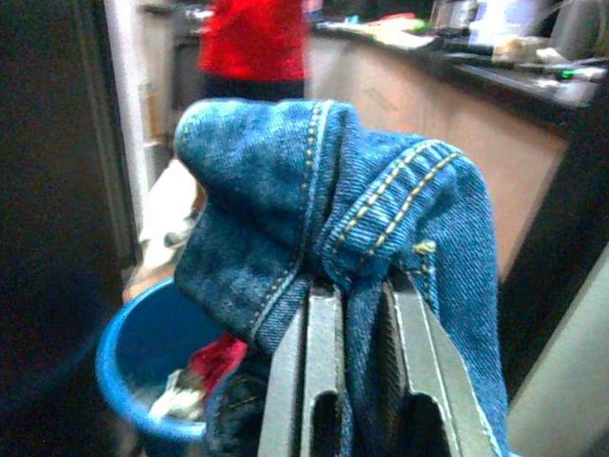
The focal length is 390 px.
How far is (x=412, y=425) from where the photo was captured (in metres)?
0.07

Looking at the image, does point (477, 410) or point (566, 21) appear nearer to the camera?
point (477, 410)

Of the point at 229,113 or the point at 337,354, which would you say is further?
the point at 229,113

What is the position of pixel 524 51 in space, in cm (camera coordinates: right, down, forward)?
(64.2, -52.3, 113.5)

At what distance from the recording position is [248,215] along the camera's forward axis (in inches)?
4.42

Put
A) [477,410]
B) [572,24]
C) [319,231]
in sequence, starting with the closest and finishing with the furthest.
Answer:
[477,410] → [319,231] → [572,24]

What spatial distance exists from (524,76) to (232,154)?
1001 millimetres

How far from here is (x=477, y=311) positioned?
0.331 feet

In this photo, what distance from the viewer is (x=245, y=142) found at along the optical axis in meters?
0.11

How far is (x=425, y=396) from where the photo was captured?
0.07m

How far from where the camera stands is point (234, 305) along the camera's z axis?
0.11 meters

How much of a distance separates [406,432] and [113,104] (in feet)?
4.17

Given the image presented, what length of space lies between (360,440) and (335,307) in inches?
1.16

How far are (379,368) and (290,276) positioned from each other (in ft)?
0.11

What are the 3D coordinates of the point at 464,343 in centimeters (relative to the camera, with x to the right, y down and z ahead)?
(4.1, 3.0, 10.0)

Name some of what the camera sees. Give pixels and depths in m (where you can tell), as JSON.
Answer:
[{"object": "blue laundry basket", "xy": [128, 367]}, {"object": "denim", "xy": [314, 181], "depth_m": 0.097}]

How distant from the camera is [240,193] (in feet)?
0.35

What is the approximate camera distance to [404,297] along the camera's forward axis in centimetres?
9.0
